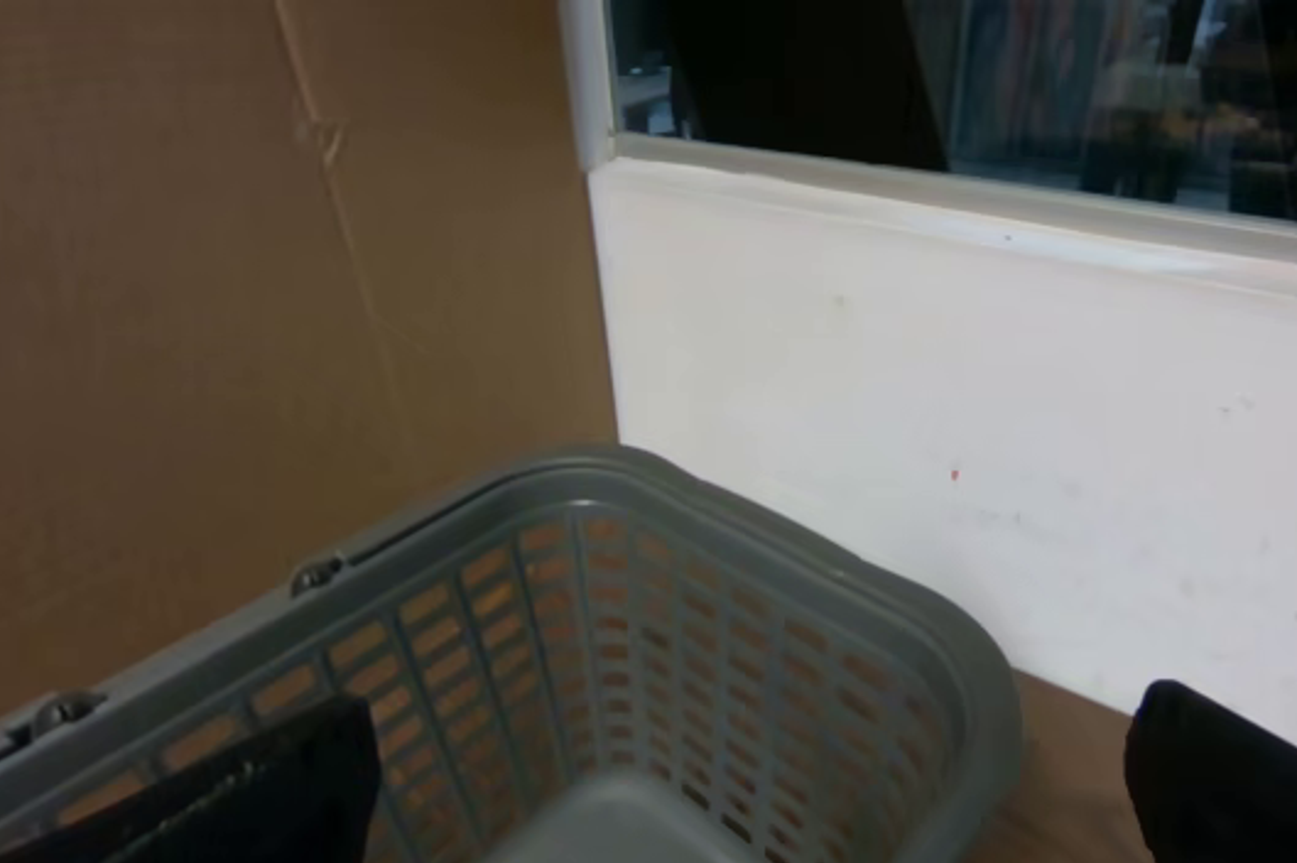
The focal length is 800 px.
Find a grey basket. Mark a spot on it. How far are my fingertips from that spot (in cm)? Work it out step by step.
Where the fingertips would meet: pixel (744, 724), depth ≈ 9.5 cm
Grey basket: pixel (589, 623), depth ≈ 48.1 cm
Ahead = object depth - fingertip depth = 48.1 - 9.5 = 38.6 cm
Right of the fingertips ≈ -9.7 cm
Down from the fingertips ≈ 7.6 cm
Straight-line distance = sqrt(ahead^2 + right^2 + down^2) = sqrt(38.6^2 + (-9.7)^2 + 7.6^2) = 40.5 cm
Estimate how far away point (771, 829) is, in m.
0.467
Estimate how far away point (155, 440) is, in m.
0.448
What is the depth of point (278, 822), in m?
0.076
